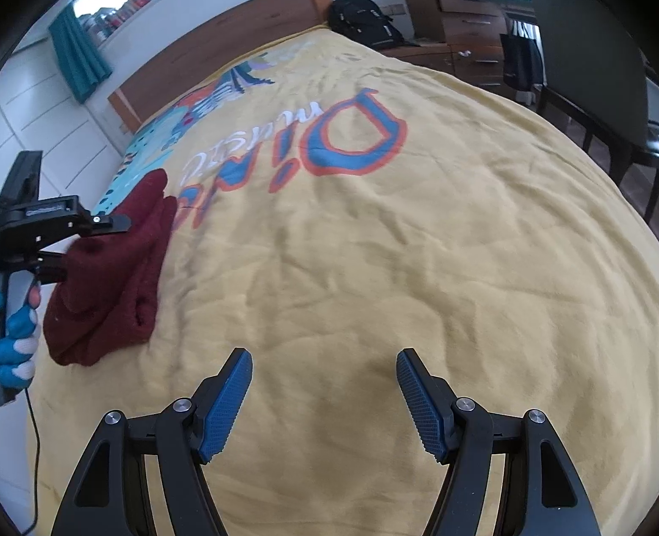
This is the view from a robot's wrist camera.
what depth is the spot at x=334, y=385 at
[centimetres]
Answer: 13.2 centimetres
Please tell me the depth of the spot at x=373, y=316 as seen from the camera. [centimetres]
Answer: 14.6 centimetres
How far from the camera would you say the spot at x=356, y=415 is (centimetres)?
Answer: 12.0 centimetres
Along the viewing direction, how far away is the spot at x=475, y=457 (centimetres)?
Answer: 4.6 centimetres
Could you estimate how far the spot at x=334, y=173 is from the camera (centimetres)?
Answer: 23.6 centimetres
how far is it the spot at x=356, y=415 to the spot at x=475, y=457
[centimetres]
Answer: 8.3 centimetres
